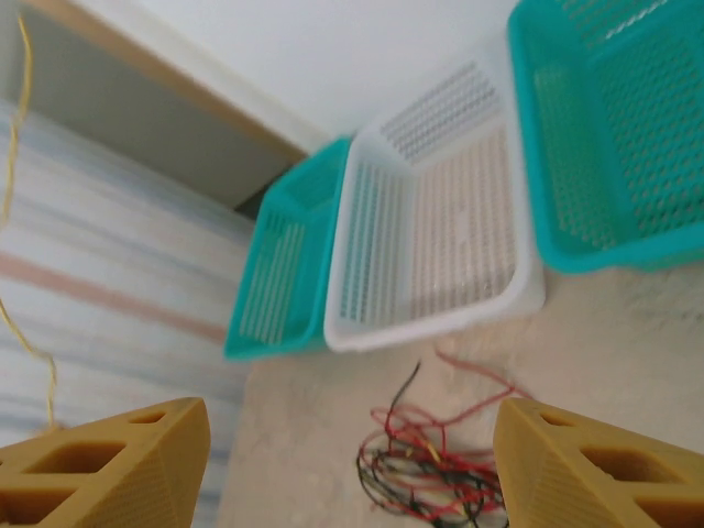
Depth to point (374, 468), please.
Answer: 50.6 cm from the camera.
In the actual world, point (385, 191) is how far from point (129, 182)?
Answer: About 54.0 cm, straight-line.
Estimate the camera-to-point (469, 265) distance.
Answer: 51.8 cm.
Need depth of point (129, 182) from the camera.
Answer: Depth: 85.9 cm.
